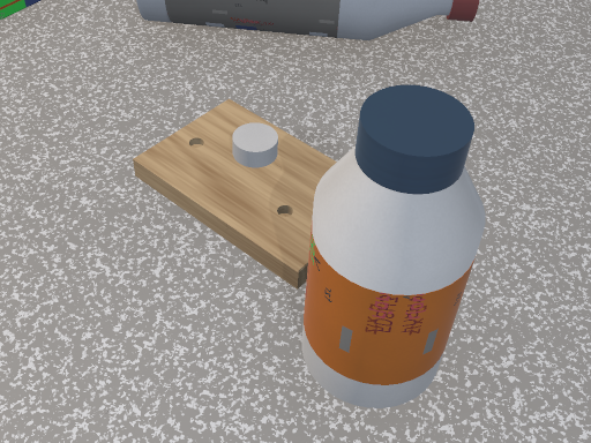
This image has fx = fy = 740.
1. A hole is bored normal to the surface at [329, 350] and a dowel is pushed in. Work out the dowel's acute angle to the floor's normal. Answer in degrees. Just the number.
90
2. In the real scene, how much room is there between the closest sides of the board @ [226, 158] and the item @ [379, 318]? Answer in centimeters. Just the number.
1
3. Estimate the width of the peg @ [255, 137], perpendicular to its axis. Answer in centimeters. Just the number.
2
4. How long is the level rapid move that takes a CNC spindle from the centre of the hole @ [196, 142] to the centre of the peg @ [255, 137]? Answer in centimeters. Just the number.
3
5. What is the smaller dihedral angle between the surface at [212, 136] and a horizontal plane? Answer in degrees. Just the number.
0
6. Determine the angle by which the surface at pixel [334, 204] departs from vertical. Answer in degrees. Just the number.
30
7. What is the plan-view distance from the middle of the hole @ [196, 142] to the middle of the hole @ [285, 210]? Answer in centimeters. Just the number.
6
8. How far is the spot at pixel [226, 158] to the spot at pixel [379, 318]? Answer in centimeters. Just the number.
13
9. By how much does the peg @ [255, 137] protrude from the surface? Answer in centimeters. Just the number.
1
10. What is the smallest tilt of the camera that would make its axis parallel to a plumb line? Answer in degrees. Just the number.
44
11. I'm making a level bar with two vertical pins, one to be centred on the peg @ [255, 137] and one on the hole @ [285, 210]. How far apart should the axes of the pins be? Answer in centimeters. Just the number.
4
